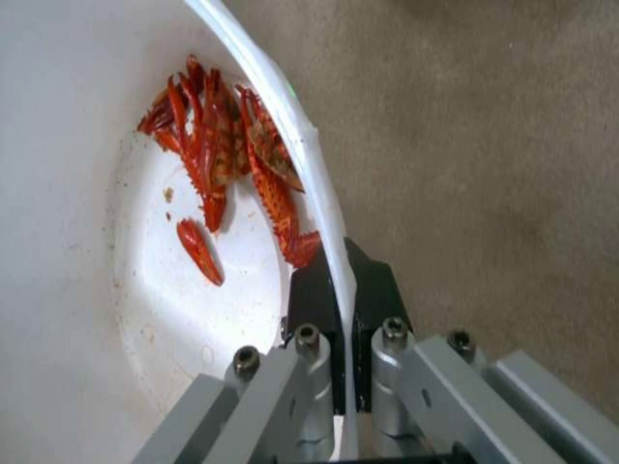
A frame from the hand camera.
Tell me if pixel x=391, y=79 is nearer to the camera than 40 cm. no
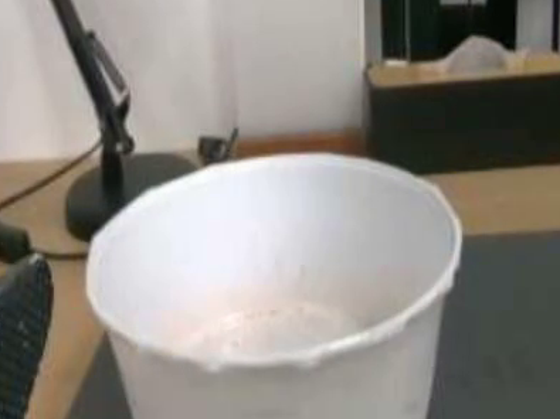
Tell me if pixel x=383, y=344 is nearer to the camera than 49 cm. yes
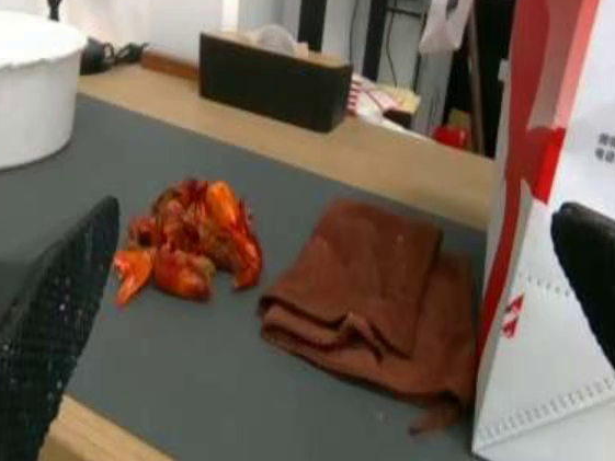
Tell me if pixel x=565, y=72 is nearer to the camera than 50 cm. yes
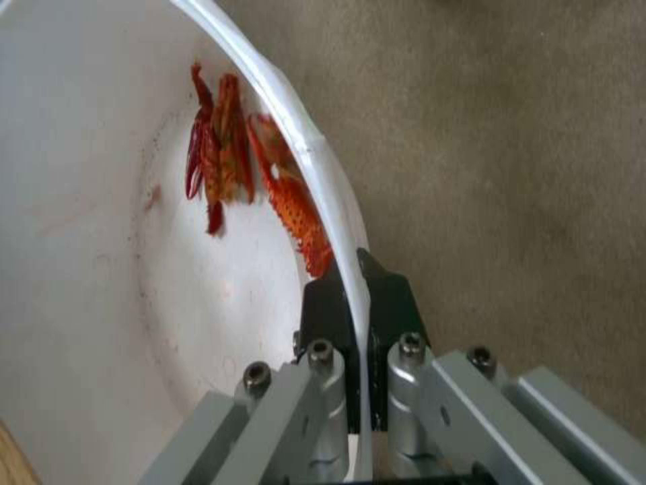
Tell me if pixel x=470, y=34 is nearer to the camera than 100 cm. yes
